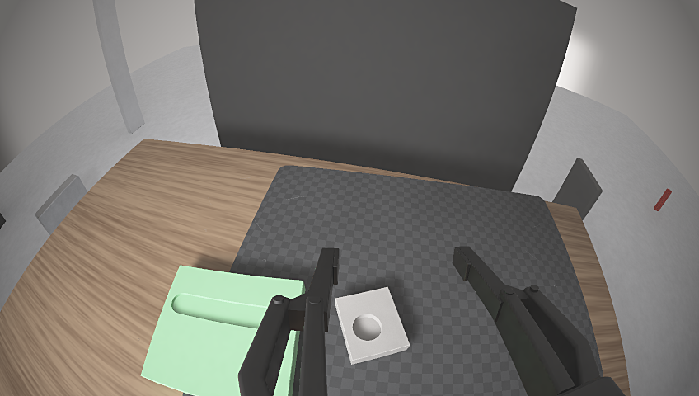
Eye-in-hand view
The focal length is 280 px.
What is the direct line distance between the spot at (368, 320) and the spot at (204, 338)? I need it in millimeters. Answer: 150 mm
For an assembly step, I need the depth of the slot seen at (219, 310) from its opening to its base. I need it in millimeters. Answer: 4 mm
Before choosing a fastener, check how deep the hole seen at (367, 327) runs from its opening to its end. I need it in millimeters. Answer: 8 mm
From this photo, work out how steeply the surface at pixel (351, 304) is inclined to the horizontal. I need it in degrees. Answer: 0°
